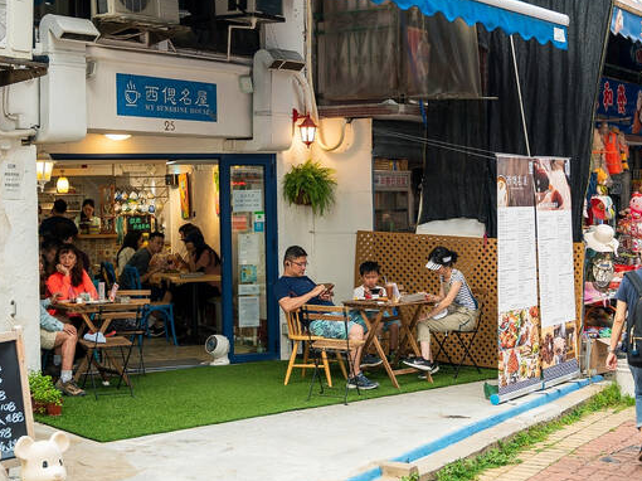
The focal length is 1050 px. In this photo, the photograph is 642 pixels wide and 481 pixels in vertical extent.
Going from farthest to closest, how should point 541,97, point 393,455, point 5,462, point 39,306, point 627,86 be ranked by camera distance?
point 627,86 > point 541,97 > point 39,306 > point 393,455 > point 5,462

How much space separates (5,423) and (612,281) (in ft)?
25.7

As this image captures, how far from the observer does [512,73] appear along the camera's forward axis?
12.0m

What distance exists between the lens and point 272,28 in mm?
12237

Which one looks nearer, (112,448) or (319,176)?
(112,448)

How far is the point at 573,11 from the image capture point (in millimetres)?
11332

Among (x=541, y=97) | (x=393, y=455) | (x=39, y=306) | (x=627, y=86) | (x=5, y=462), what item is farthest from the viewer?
(x=627, y=86)

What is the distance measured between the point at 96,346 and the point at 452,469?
3.84m

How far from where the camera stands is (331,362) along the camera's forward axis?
11338mm

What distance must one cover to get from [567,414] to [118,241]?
8.61 metres

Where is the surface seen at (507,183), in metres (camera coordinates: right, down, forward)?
(1.72, -0.52, 9.55)

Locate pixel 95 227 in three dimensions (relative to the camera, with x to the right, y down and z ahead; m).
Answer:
(-3.37, -0.20, 15.82)

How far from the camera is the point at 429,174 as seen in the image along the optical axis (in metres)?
12.7

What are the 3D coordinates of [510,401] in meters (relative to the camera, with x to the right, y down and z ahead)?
(1.78, 1.51, 9.87)

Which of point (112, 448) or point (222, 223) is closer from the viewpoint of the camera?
point (112, 448)

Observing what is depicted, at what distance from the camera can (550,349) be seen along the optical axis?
34.2 ft

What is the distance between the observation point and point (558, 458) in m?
8.39

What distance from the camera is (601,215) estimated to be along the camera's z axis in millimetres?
13031

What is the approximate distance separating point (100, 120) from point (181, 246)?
5.20 meters

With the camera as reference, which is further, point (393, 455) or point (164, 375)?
point (164, 375)

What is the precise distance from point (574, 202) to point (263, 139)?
11.7 ft

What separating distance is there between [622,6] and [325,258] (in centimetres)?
462

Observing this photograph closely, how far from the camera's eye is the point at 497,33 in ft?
39.7
